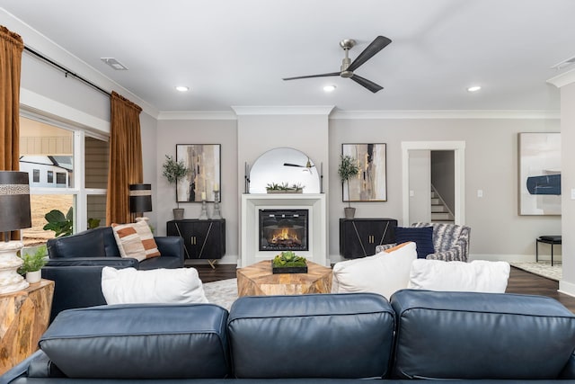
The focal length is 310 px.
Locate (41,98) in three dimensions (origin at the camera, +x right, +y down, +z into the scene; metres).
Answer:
(-2.20, -0.84, 2.80)

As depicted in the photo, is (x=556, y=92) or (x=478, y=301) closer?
(x=478, y=301)

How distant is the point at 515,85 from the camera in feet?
13.3

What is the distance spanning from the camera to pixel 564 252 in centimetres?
379

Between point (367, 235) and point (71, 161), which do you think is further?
point (367, 235)

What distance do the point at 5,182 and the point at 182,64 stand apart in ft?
6.73

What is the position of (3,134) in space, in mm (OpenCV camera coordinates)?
(-2059, -416, 2260)

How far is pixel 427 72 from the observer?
3.56 metres

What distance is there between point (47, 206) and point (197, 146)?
256cm

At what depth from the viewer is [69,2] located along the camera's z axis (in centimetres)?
224

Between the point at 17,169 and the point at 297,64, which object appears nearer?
the point at 17,169

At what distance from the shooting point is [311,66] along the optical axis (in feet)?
11.0

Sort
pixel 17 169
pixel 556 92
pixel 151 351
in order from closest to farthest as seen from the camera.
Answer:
pixel 151 351, pixel 17 169, pixel 556 92

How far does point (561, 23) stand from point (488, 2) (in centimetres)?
83

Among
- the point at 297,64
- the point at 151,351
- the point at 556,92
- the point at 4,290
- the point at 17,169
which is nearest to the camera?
the point at 151,351

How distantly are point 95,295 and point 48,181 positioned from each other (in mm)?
1447

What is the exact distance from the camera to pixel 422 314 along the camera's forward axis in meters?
0.90

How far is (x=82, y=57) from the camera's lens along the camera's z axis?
3.14m

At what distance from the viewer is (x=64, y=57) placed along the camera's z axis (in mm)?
3027

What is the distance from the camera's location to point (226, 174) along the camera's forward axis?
5.34 meters

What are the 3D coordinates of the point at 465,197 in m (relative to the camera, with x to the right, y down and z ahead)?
(3.06, 0.09, 5.36)

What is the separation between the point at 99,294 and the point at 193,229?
2531 millimetres

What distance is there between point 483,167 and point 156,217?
564cm
